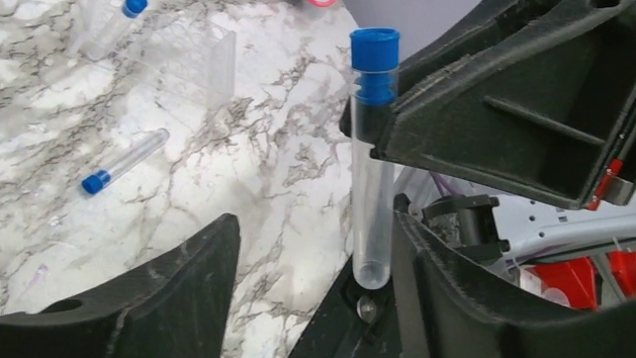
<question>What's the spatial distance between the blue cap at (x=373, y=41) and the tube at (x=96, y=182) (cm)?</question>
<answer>The segment joining the blue cap at (x=373, y=41) and the tube at (x=96, y=182) has a length of 27.9 cm.</answer>
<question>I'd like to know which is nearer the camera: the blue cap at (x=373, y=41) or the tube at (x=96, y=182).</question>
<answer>The nearer to the camera, of the blue cap at (x=373, y=41) and the tube at (x=96, y=182), is the blue cap.</answer>
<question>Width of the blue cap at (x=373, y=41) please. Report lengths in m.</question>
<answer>The blue cap at (x=373, y=41) is approximately 0.012 m in width.</answer>
